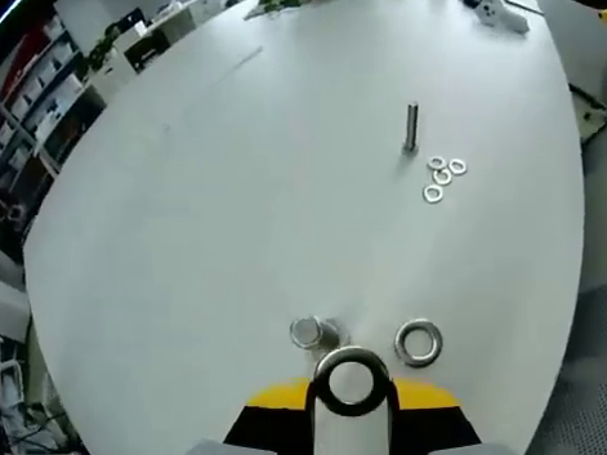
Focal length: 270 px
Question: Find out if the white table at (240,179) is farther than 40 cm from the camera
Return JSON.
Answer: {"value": false}

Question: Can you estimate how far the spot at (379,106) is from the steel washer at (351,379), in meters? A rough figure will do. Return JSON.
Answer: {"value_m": 0.29}

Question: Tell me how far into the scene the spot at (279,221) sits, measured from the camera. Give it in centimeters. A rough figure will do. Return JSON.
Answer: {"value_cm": 25}

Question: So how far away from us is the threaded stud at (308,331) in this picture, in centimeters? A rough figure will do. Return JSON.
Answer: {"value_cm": 14}

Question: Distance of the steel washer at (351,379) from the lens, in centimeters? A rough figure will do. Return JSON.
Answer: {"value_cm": 17}

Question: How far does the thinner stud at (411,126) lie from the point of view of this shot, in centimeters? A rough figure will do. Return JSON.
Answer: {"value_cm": 22}

